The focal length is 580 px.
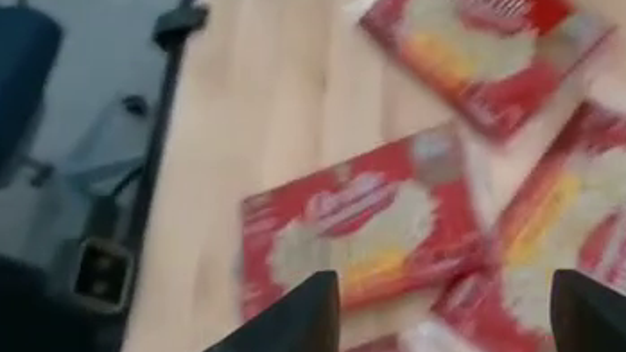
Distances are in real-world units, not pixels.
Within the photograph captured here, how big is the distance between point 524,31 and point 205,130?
25.9 centimetres

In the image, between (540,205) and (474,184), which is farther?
(474,184)

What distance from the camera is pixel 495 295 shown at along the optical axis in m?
0.308

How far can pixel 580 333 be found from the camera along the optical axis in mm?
87

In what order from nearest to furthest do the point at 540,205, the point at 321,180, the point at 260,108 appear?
the point at 540,205
the point at 321,180
the point at 260,108

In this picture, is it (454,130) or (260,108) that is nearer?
(454,130)

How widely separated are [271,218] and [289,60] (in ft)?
0.475

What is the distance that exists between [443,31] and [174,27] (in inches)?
10.49

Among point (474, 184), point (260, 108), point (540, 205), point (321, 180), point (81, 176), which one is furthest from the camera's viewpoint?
point (81, 176)

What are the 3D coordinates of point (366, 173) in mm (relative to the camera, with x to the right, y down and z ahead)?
(36, -2, 382)

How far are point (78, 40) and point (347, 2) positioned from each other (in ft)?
5.662

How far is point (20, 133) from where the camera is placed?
4.186 feet

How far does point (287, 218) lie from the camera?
1.296 feet

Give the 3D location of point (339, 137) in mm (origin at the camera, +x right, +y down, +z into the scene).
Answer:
(21, -27, 419)

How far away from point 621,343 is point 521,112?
11.57 inches

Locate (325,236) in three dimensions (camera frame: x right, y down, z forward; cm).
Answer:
(0.9, 3.9, 37.5)

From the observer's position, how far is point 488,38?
385 mm

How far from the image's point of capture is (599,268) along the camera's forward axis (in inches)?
11.25

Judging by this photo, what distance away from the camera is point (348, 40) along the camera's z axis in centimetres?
46.0

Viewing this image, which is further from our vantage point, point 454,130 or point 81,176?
point 81,176

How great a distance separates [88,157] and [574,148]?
1.549m

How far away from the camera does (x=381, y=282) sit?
1.107 feet

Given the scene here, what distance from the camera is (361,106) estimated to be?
16.66 inches
